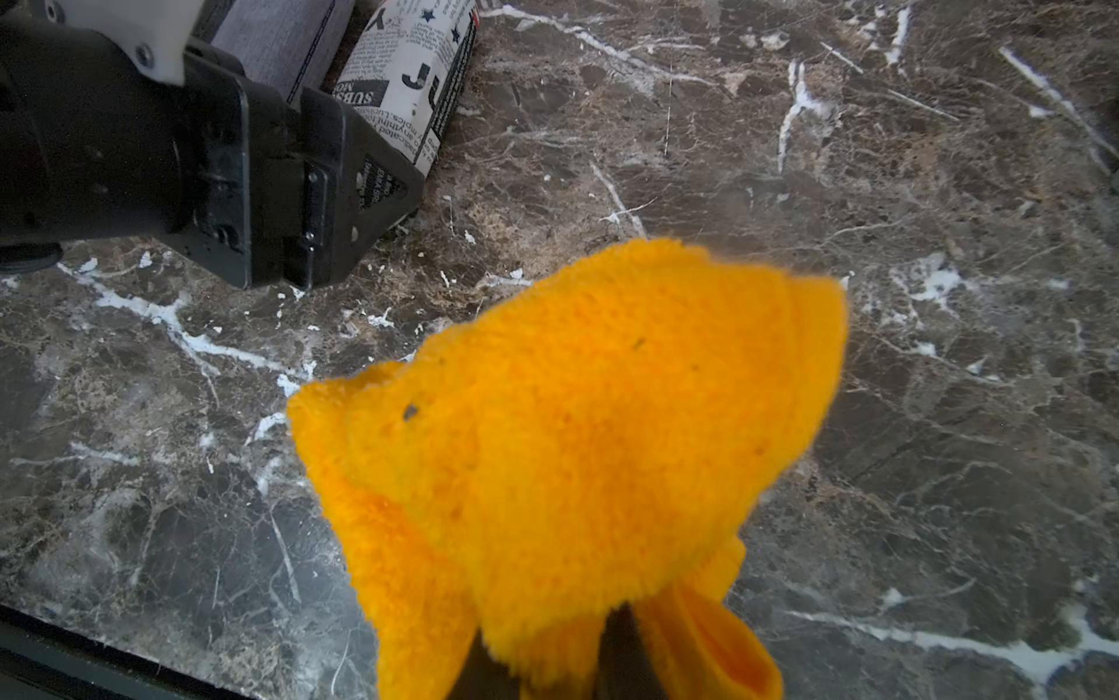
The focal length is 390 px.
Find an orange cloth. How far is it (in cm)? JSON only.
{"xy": [542, 472], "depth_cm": 6.3}
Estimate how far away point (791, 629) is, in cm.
18.0
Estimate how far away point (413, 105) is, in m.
0.209
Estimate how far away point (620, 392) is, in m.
0.065
